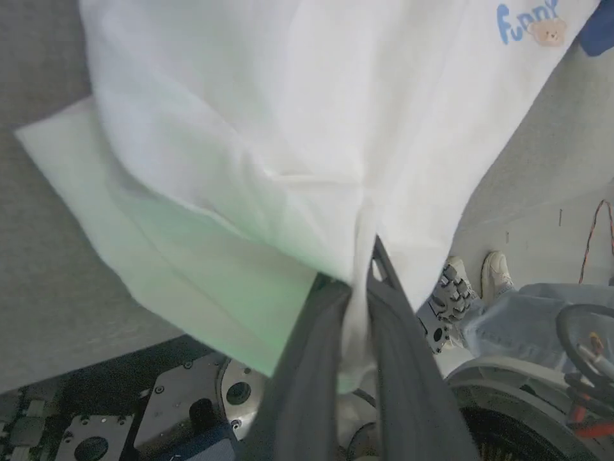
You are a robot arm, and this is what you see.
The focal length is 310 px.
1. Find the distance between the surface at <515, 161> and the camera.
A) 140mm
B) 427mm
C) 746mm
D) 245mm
D) 245mm
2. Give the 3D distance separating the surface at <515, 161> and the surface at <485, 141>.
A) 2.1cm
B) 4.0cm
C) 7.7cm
C) 7.7cm
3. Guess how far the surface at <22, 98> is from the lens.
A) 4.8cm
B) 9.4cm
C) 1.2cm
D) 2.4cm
B) 9.4cm
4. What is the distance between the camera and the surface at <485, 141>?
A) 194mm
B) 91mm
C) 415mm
A) 194mm
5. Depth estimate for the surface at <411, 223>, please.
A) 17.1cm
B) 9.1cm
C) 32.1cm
A) 17.1cm
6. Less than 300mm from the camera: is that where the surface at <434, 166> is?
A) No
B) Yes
B) Yes
